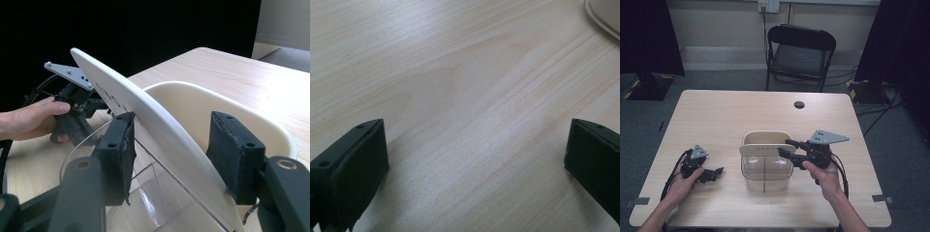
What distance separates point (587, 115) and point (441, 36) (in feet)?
0.392

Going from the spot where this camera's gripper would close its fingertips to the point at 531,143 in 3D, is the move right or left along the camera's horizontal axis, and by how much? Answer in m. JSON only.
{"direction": "right", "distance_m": 0.036}

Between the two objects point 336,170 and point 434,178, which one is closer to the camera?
point 336,170

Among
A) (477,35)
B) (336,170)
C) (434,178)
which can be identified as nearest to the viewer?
(336,170)

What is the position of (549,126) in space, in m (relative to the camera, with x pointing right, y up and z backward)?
(0.053, -0.007, -0.135)

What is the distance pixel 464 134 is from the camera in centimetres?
12.8

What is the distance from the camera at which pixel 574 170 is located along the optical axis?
0.307 ft

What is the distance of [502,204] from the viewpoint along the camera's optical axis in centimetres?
11.2

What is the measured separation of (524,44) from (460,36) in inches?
1.98

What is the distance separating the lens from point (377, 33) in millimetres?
163

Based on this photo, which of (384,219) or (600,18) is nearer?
(384,219)

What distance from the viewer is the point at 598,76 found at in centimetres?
15.5

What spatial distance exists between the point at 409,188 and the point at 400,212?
0.012 metres

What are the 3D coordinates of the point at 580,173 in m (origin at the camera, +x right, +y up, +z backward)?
(0.049, -0.024, -0.090)

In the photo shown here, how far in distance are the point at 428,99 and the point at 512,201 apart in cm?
7.9

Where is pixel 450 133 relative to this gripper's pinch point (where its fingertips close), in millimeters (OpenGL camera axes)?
(-14, -3, -14)

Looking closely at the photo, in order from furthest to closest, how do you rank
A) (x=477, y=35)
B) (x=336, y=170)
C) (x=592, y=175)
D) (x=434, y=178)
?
(x=477, y=35), (x=434, y=178), (x=592, y=175), (x=336, y=170)

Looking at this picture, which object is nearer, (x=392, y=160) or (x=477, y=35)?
(x=392, y=160)

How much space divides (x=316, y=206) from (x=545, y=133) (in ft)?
0.391

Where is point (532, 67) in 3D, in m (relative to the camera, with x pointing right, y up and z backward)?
(0.049, 0.036, -0.155)

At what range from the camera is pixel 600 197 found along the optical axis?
0.081 meters

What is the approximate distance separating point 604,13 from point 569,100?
92mm

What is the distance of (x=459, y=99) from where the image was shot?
0.139m

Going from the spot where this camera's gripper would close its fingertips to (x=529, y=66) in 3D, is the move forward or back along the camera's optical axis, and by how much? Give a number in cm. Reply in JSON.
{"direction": "forward", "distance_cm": 4.2}

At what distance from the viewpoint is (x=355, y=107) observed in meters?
0.132

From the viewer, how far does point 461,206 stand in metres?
0.110

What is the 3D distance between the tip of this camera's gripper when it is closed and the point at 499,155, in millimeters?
24
